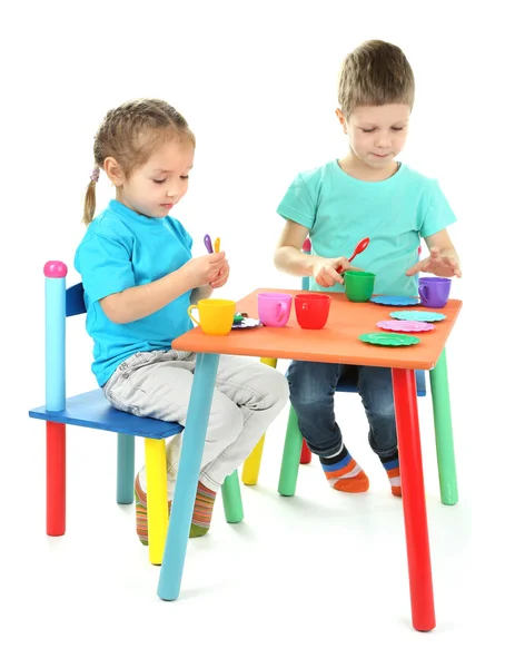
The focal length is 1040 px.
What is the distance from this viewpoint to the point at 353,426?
364cm

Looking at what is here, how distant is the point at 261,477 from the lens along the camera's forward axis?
10.3 feet

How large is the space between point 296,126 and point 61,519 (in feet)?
7.33

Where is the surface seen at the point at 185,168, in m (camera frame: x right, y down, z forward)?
(-0.16, -0.40, 2.53)

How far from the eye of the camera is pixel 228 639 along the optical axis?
2.17m

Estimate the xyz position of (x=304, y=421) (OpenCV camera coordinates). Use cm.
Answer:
(14, 24, 288)

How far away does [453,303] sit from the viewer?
266 centimetres

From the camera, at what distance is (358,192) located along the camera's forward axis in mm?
2969

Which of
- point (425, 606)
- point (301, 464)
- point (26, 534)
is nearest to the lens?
point (425, 606)

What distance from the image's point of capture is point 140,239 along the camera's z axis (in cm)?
255

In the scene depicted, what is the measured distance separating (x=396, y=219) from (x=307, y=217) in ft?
0.84

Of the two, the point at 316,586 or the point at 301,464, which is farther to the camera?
the point at 301,464

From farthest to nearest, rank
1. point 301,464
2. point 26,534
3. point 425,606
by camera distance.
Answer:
1. point 301,464
2. point 26,534
3. point 425,606

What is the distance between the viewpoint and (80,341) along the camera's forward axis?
4422mm

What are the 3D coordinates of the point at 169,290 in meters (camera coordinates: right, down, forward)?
(-0.19, -0.10, 2.40)

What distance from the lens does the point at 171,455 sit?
2.53 m

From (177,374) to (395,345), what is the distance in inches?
23.4

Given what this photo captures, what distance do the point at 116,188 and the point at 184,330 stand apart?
40 centimetres

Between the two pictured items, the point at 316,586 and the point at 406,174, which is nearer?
the point at 316,586

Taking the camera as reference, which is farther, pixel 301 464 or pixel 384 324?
pixel 301 464

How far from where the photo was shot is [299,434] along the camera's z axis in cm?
298

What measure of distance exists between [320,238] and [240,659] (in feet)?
4.37

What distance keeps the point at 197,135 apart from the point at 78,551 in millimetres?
2224
